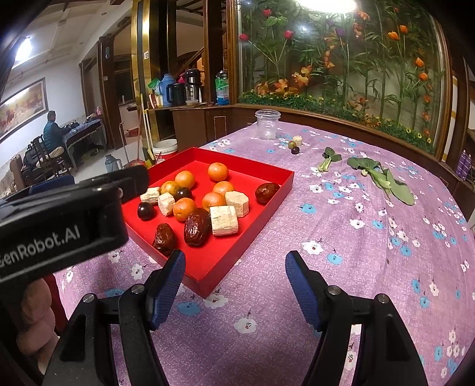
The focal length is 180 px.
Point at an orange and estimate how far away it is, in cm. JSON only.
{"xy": [218, 170], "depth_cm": 31.3}
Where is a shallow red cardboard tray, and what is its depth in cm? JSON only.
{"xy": [216, 266], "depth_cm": 15.6}
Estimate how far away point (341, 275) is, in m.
0.170
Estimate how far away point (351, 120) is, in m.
1.025
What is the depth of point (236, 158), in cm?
34.2
